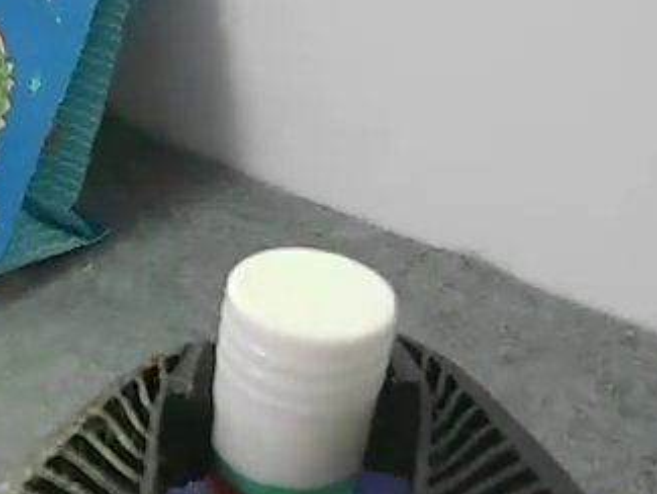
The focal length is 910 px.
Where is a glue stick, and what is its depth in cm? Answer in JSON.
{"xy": [310, 318], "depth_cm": 11.0}
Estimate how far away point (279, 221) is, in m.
0.525
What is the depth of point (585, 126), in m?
0.409
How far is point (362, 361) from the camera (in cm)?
11.1
